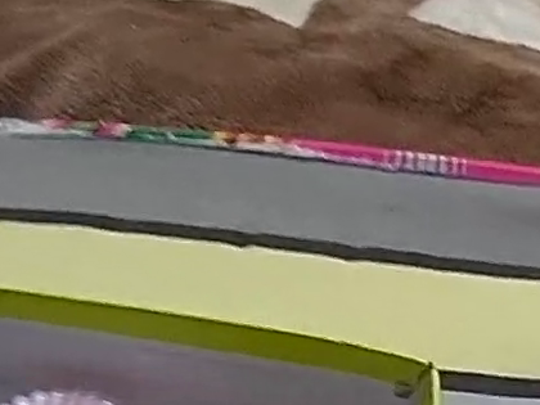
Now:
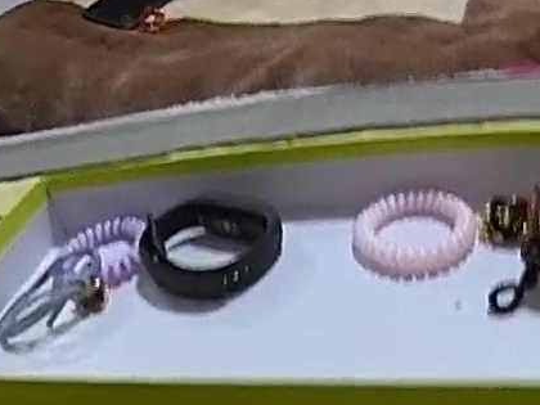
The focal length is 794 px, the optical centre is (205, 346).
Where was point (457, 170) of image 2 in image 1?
[160, 369]
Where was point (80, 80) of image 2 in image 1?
out of view
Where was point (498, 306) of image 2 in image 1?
out of view
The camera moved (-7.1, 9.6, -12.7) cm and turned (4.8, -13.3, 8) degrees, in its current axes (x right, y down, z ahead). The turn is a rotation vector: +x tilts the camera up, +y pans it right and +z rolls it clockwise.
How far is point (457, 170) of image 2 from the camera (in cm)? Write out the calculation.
Same point in image 1: (160, 369)
Lens distortion: too large to triangulate
Estimated depth ≈ 32.2 cm
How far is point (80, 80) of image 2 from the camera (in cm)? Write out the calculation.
Same point in image 1: out of view, so can't triangulate
Estimated depth ≈ 80.1 cm
